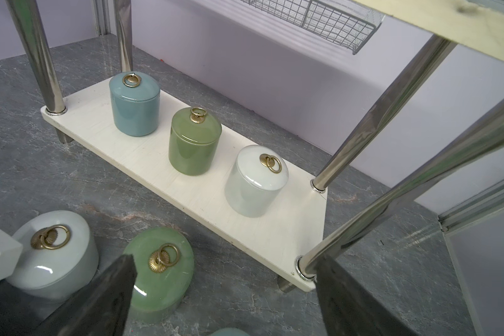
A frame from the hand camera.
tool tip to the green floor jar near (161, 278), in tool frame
65 millimeters to the left, 121 millimeters down, 76 millimeters forward

